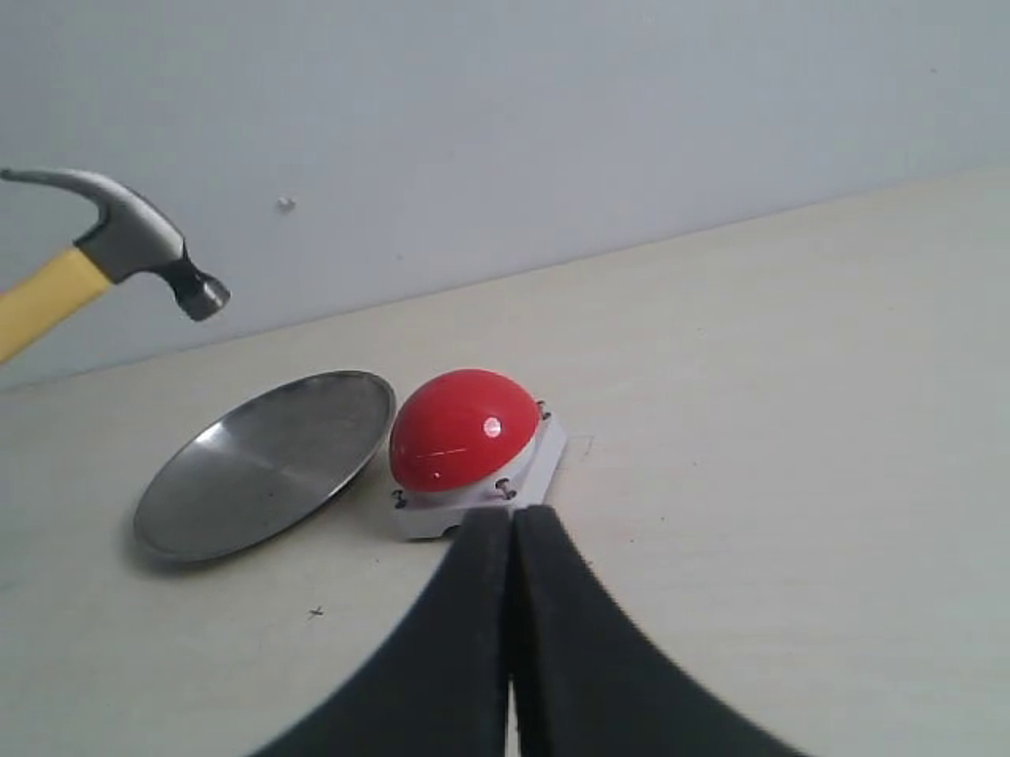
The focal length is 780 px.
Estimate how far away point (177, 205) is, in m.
0.784
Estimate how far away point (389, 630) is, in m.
0.404
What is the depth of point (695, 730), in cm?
6.3
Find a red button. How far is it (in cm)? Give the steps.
Position in the image: (471, 418)
Opposite edges: (390, 462), (527, 393)
Size in the image = sqrt((527 - 390)**2 + (462 - 393)**2) = 153 px
True size ~ 8.8 cm
Depth = focal length * true size / size in the image = 780 * 8.8 / 153 = 44.9 cm
